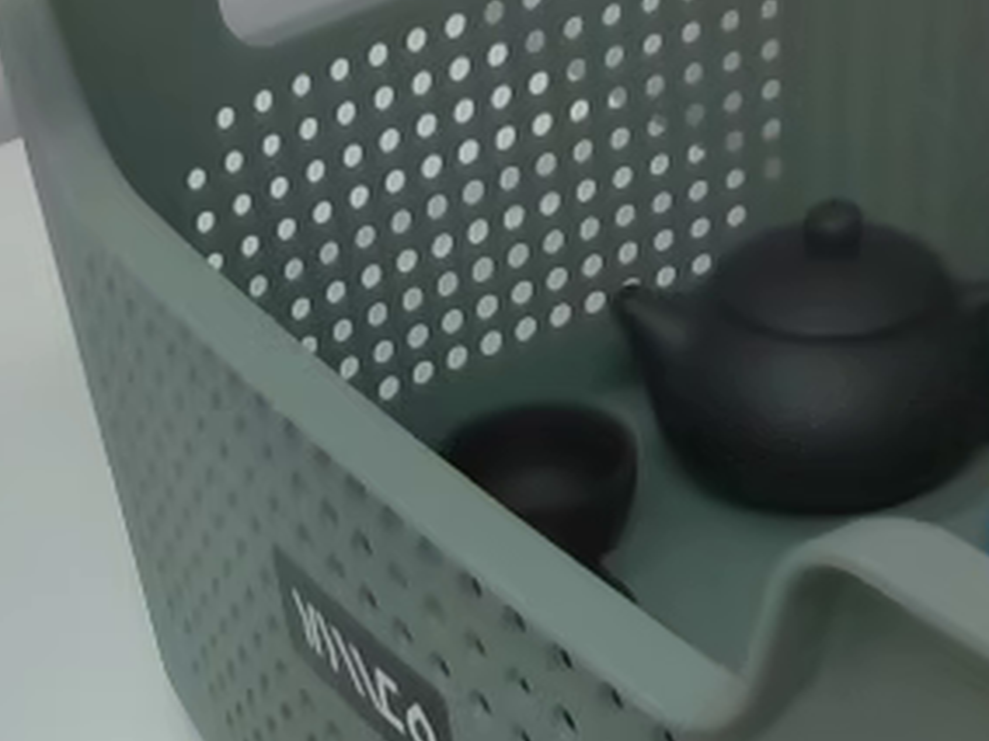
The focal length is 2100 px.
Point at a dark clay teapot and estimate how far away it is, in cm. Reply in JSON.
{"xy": [830, 373], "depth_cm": 48.8}
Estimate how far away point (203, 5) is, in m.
0.450
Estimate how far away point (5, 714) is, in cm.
50.6
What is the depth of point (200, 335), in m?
0.318
